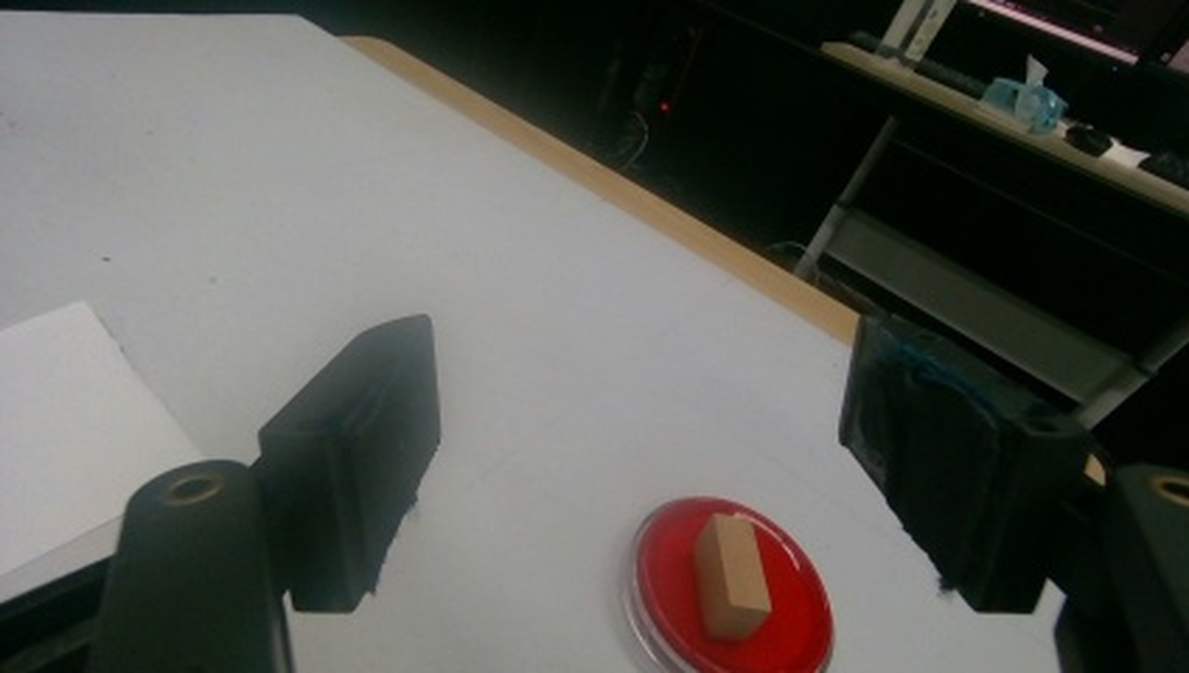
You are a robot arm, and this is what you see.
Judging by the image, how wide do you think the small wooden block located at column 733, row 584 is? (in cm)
2
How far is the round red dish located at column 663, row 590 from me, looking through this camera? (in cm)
21
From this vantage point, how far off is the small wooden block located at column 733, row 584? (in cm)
20
